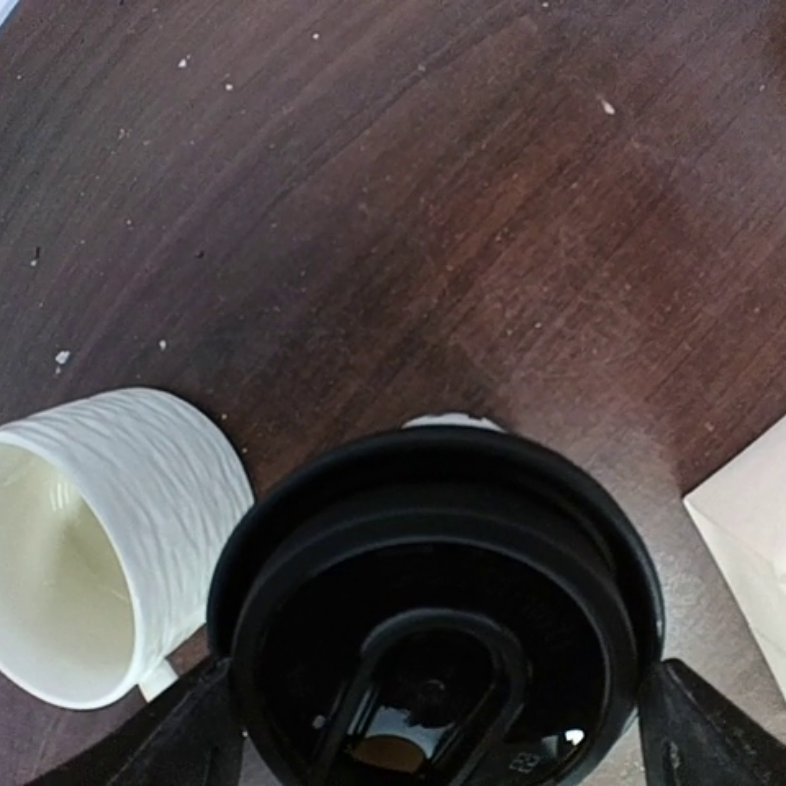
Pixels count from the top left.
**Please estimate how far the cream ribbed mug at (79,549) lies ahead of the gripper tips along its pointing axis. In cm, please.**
9.7 cm.

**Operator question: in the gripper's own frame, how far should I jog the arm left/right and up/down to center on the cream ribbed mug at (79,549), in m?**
0.162 m left, then 0.056 m down.

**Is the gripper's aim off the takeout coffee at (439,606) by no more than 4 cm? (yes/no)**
Yes.

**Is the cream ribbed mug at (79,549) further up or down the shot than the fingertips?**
Up.

